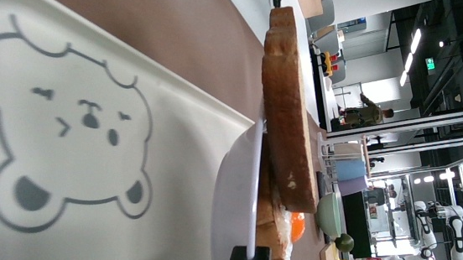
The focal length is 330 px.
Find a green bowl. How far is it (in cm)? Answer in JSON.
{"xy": [327, 217], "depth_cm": 93.4}
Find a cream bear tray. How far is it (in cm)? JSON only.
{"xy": [114, 146], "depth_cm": 20.2}
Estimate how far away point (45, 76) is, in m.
0.163
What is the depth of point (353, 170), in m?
1.213
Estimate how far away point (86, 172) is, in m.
0.179
